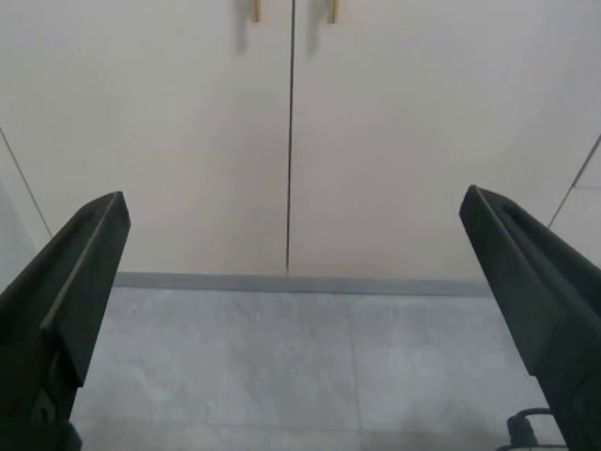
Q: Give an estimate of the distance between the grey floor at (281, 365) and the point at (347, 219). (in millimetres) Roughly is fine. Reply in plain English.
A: I'd say 319 mm.
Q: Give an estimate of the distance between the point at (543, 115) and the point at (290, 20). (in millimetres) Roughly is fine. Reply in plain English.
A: I'd say 350 mm.
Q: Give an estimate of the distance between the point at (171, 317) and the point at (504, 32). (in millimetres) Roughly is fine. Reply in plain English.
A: I'd say 753 mm.
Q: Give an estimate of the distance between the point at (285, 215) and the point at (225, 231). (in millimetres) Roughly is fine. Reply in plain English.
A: I'd say 107 mm.
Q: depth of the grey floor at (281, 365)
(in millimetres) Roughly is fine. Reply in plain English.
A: Close to 858 mm.
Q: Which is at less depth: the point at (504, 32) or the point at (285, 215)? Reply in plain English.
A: the point at (504, 32)
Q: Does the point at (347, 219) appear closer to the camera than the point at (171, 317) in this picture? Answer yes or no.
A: Yes
